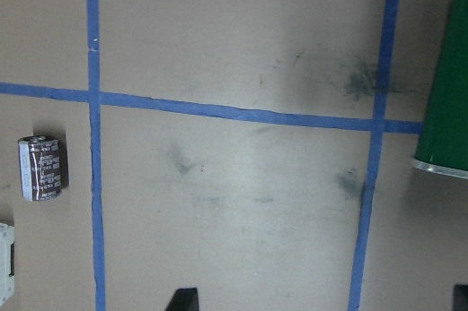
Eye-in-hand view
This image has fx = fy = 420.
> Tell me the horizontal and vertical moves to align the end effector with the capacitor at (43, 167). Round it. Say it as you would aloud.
twenty-two centimetres to the left, two centimetres up
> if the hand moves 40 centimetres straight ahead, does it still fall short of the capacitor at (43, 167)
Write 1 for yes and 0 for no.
0
